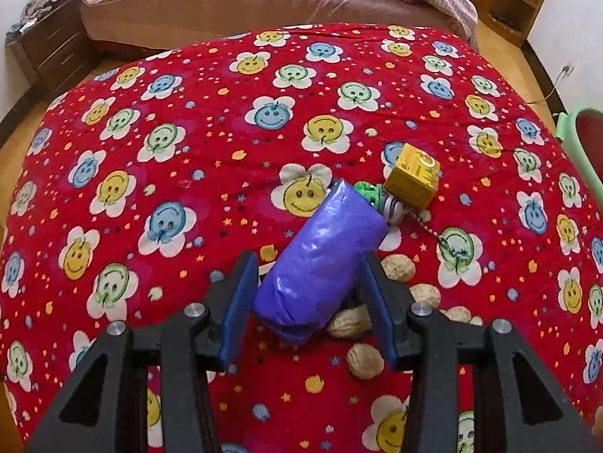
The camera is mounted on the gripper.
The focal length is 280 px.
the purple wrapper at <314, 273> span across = 3.5cm.
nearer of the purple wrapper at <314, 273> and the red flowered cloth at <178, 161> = The purple wrapper.
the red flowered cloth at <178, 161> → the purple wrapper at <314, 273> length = 12.5cm.
